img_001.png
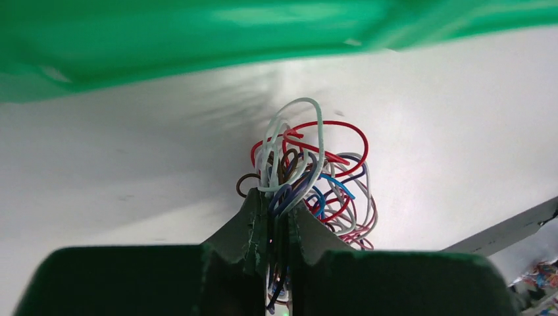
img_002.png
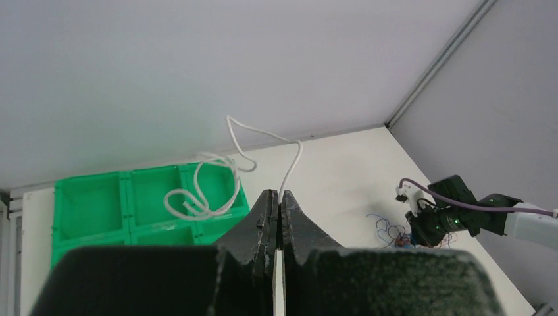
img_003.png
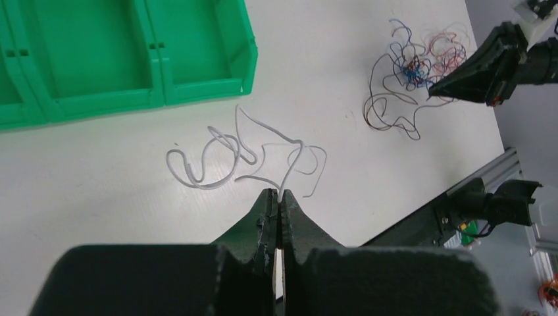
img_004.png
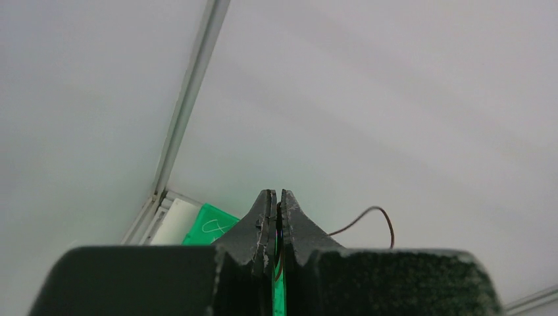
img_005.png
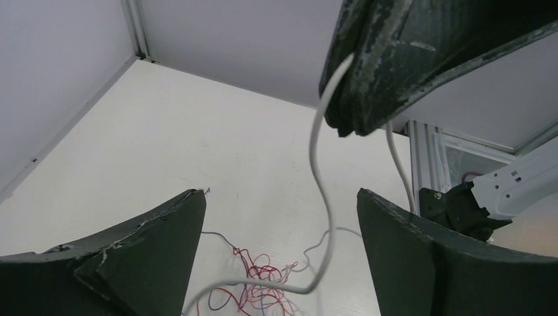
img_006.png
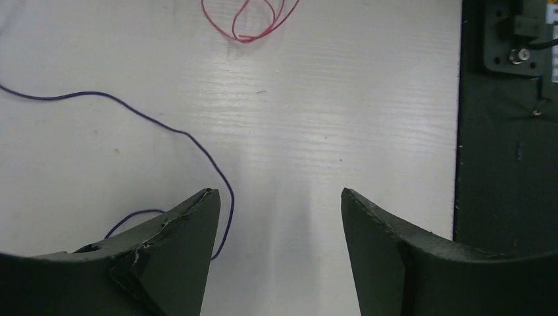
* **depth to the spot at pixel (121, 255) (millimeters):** 64
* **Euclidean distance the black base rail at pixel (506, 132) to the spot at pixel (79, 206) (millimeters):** 348
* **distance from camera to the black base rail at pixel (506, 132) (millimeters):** 254
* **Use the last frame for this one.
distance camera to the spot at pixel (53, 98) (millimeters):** 175
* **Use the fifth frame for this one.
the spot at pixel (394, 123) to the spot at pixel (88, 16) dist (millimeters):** 731
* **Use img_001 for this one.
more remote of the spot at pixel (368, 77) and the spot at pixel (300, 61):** spot at pixel (368, 77)
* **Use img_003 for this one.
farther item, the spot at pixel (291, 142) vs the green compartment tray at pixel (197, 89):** spot at pixel (291, 142)
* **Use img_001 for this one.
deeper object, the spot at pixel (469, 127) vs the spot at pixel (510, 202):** spot at pixel (510, 202)
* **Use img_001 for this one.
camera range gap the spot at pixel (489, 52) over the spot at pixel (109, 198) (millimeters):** 36
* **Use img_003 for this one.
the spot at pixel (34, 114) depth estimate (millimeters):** 288
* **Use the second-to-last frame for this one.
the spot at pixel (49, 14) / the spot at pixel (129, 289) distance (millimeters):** 586
